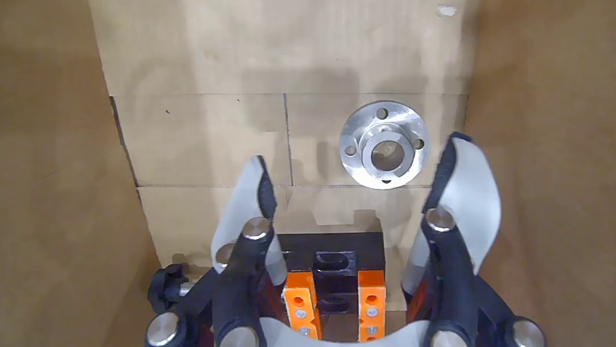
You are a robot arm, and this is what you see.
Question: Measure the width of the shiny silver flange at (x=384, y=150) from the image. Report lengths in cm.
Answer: 5.7 cm

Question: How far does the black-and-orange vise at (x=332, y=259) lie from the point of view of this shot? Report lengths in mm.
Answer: 191 mm

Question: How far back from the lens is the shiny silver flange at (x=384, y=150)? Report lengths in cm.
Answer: 18.1 cm

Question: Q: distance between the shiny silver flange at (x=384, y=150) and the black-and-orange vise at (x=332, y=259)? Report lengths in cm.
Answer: 8.1 cm

